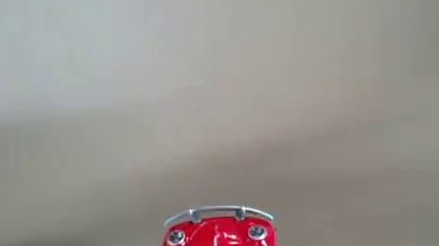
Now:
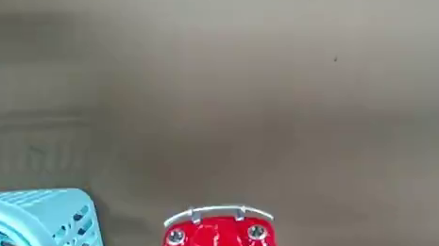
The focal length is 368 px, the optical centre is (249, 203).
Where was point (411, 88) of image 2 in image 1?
[352, 237]
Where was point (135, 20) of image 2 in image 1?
[70, 242]
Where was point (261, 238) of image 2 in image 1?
moved
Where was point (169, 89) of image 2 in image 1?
out of view
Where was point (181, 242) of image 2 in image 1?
moved
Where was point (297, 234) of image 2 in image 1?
out of view
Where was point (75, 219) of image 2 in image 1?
out of view
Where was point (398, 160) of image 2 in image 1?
out of view
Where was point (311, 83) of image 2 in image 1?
out of view
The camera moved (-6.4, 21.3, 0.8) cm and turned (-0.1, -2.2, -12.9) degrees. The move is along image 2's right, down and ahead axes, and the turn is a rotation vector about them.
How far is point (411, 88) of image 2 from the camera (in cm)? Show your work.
In image 1: (352, 237)
Lens distortion: small
With the camera's turn undone = (352, 237) rotated by (0.1, 2.2, 12.9) degrees = (357, 261)
Shift in y = 261 - 88 = 173 px
Pixels from centre = 261 - 203 = 58 px
Depth = (focal length * move down - pixels from centre * move ahead) / shift = (368 * 21.3 - 58 * 0.8) / 173 = (7838.4 - 46.4) / 173 = 7792 / 173 = 45.0 cm
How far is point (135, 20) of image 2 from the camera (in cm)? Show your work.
In image 1: (70, 242)
Lens distortion: small
With the camera's turn undone = (70, 242) rotated by (0.1, 2.2, 12.9) degrees = (83, 202)
Shift in y = 202 - 20 = 182 px
Pixels from centre = 202 - 203 = -1 px
Depth = (focal length * move down - pixels from centre * move ahead) / shift = (368 * 21.3 - (-1) * 0.8) / 182 = (7838.4 - (-0.8)) / 182 = 7839.2 / 182 = 43.1 cm
